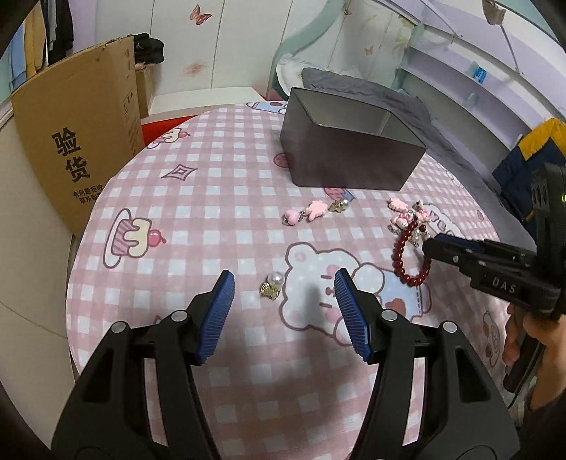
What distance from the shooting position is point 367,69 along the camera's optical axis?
4.407 ft

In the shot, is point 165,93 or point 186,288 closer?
point 186,288

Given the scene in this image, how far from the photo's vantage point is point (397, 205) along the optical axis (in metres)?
0.211

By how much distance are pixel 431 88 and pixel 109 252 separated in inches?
81.16

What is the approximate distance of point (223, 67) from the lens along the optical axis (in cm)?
105.0

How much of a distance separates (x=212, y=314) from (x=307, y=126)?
0.153 meters

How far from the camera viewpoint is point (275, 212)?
180 millimetres

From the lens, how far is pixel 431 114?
53.30 inches

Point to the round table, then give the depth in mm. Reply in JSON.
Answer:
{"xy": [177, 248], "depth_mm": 140}

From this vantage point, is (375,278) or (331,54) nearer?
(375,278)

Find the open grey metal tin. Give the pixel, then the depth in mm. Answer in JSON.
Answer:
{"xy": [354, 156], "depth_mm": 186}

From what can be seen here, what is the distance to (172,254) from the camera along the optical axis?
0.136m

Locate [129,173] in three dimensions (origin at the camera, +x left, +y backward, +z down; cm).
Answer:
(15.1, -17.2, -4.3)

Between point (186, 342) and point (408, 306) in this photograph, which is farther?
point (408, 306)

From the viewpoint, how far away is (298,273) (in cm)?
14.8

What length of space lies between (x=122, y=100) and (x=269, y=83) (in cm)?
101.1

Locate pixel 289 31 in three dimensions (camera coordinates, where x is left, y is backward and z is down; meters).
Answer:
(-0.030, -0.980, -1.147)

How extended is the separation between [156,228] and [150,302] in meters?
0.058

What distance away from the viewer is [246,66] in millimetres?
1102

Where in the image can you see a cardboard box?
(78, 142)
